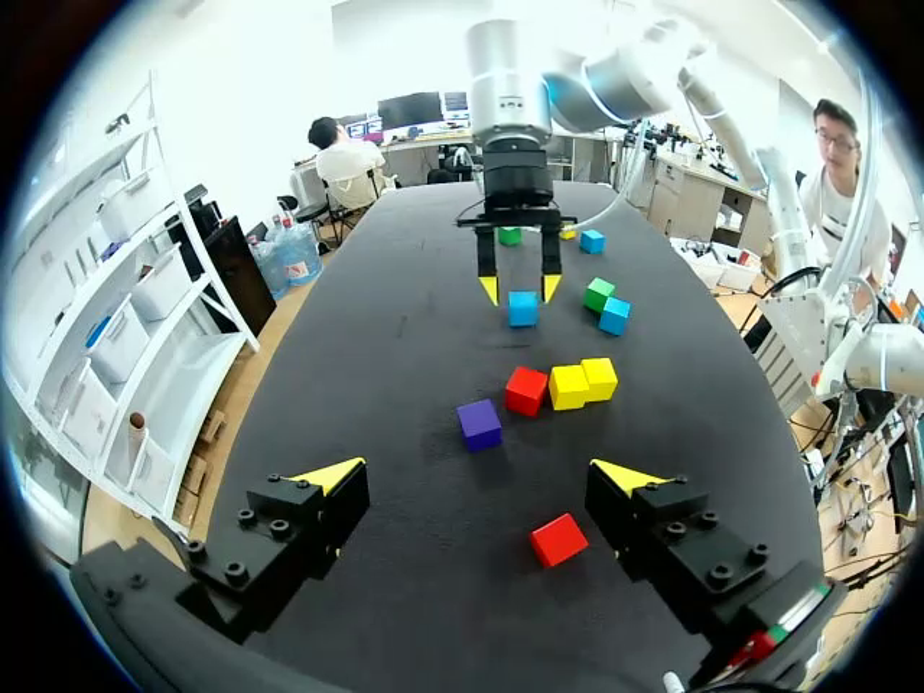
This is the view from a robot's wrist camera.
- the purple cube at (480, 425) grasp width: 32 mm
- true distance the purple cube at (480, 425) to the red cube at (559, 540): 112 mm
